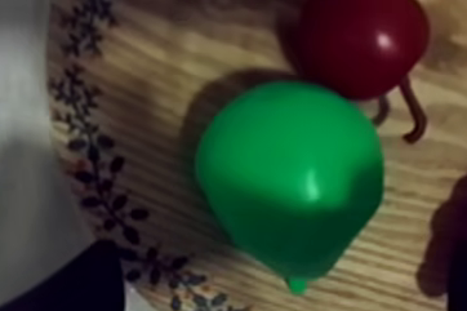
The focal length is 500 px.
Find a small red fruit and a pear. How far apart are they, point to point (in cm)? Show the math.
Small red fruit: pixel (363, 36), depth ≈ 16.9 cm
Pear: pixel (290, 174), depth ≈ 16.1 cm
Gap across the image ≈ 5.4 cm
Depth gap = 16.9 - 16.1 = 0.8 cm
Distance = √(gap across the image² + depth gap²) = √(5.4² + 0.8²) = 5.5 cm
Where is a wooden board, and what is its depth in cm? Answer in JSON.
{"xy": [87, 103], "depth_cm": 19.9}
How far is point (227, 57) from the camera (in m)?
0.210
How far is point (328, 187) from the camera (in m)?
0.164
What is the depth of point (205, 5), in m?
0.203
